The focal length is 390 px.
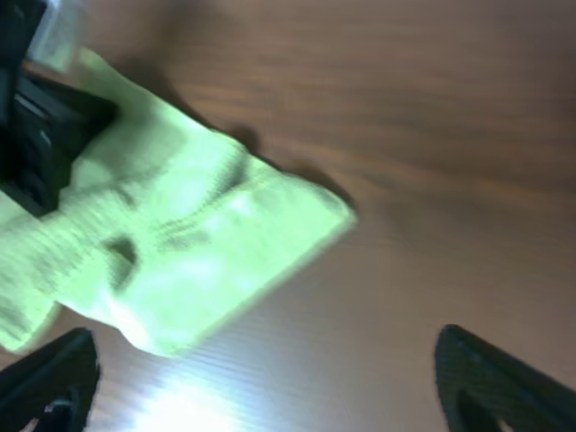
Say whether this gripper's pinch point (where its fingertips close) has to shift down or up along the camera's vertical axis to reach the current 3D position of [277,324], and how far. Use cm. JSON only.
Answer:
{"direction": "down", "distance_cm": 3.7}

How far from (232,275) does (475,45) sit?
0.747 feet

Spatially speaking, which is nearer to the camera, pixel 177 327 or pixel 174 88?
pixel 177 327

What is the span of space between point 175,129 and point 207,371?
0.584ft

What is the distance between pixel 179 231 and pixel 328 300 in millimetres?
113

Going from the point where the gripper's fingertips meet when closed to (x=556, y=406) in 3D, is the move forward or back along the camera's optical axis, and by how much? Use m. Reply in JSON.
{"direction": "back", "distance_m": 0.032}

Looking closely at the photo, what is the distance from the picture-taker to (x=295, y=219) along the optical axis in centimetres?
26.3

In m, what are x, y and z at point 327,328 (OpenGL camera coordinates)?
(0.025, -0.072, -0.253)

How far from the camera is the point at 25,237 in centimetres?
29.5

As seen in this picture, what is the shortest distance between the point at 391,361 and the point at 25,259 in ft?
0.919

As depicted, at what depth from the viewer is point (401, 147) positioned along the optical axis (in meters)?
0.266

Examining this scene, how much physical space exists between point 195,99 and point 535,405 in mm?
285

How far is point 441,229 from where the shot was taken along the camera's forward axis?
0.832 feet

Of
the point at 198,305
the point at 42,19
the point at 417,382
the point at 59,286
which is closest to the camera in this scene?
the point at 42,19

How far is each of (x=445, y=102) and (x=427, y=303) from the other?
13.3 centimetres

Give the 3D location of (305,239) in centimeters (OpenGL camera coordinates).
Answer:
(1.1, -1.6, -26.3)

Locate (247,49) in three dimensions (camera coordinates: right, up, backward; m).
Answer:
(-0.031, 0.128, -0.297)

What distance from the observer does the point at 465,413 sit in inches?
3.25

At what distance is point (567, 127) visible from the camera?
25.3 cm

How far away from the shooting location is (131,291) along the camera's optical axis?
0.267 metres

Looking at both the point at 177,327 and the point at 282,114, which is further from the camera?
the point at 282,114

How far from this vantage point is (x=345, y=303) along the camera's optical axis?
0.254 m

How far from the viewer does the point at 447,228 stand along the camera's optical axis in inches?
9.97

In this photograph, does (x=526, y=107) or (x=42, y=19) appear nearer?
(x=42, y=19)

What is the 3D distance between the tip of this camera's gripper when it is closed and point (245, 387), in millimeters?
179

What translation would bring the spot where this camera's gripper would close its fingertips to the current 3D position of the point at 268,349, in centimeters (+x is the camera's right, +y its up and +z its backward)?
(-0.6, -5.4, -16.2)

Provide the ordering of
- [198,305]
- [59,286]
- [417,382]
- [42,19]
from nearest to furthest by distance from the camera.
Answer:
[42,19], [417,382], [198,305], [59,286]
